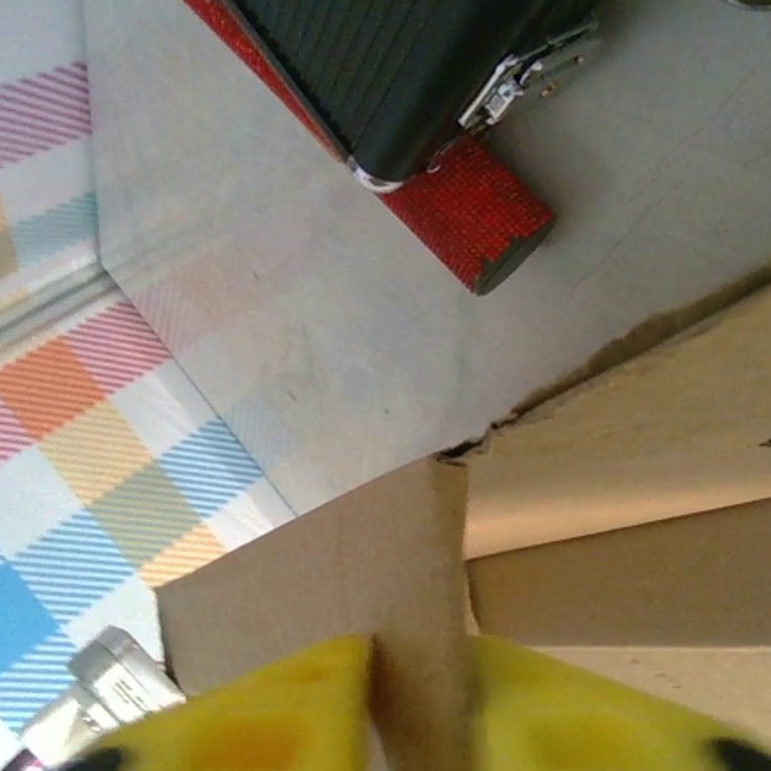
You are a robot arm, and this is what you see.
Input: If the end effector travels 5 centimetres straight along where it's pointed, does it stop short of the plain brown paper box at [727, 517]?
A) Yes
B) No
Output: A
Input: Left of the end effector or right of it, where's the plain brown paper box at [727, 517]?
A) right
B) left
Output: A
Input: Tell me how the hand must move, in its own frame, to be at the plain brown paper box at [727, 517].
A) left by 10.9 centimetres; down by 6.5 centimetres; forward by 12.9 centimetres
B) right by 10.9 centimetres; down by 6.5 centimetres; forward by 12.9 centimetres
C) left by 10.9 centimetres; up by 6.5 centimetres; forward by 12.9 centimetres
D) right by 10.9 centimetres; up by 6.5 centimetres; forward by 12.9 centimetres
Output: B
